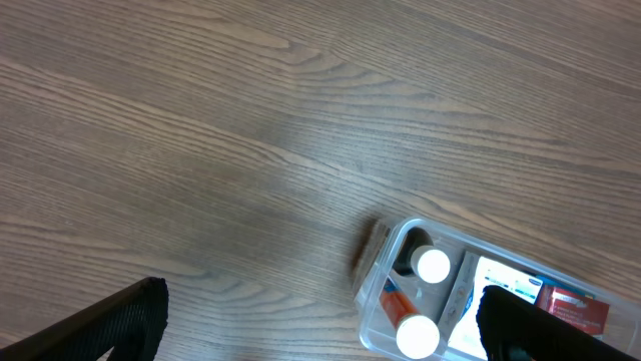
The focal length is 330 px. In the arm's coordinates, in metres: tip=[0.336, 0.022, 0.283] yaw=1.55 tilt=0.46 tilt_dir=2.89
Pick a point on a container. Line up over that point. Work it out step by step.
Container: pixel (428, 295)
Spot straight below the gripper: (292, 208)
Gap right in the image ≈ 0.168 m
Gap up in the image ≈ -0.107 m
Image right, in the arm's axes = (cos(yaw), sin(yaw)) = (cos(1.55), sin(1.55)) = (0.021, 1.000)
Image up, in the arm's axes = (-sin(yaw), cos(yaw)) = (-1.000, 0.021)
Move = gap right × image right + gap up × image up = 0.168 × (0.021, 1.000) + (-0.107) × (-1.000, 0.021) = (0.111, 0.166) m
Target = tip + move = (0.336, 0.022) + (0.111, 0.166) = (0.447, 0.188) m
Length of the move = √(0.111² + 0.166²) = 0.200 m
Lined up before the move (within 0.02 m)? 0.200 ≥ 0.02, so no
